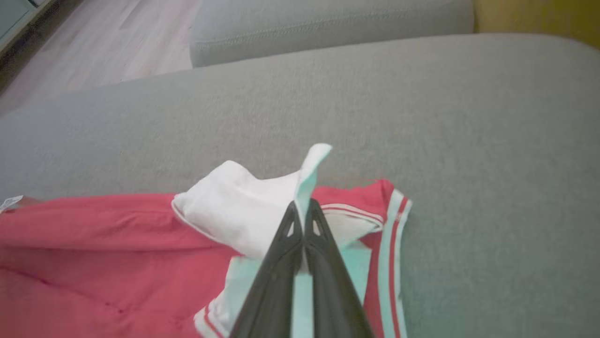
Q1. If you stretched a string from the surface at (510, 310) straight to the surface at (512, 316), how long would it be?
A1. approximately 0.4cm

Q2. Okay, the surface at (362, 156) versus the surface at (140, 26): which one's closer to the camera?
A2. the surface at (362, 156)

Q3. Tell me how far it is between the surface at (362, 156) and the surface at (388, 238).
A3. approximately 7.7cm

